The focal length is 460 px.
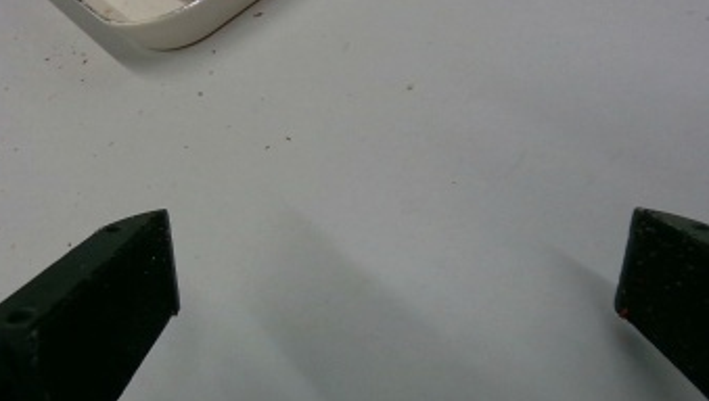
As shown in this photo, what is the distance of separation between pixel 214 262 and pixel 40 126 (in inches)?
4.15

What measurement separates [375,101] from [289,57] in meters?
0.042

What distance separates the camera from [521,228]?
11.6 centimetres

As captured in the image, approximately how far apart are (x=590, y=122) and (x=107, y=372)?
131 millimetres

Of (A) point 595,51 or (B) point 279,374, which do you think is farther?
(A) point 595,51

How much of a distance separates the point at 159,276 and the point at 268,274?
4.1 cm

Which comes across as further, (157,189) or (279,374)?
(157,189)

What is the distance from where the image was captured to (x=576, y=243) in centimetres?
11.2

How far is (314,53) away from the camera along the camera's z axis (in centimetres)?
16.8

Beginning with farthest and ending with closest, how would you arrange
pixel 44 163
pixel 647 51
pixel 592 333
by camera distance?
pixel 44 163, pixel 647 51, pixel 592 333

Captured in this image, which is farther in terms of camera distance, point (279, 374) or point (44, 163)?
point (44, 163)

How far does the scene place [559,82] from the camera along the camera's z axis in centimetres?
13.9

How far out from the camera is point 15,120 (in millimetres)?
179

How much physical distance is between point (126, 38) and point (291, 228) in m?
0.131

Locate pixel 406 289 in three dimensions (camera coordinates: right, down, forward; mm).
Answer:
(13, 22, 113)

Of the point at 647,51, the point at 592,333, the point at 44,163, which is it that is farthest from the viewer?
the point at 44,163

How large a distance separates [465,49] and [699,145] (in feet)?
0.242

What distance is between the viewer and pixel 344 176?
0.135m

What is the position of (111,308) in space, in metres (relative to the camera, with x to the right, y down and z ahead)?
(-0.037, 0.017, 0.070)

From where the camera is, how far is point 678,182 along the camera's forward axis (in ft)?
0.377

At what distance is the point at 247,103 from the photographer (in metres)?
0.160

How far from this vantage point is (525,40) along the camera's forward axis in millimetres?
151

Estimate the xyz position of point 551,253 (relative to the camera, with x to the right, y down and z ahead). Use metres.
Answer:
(0.048, 0.013, 0.111)
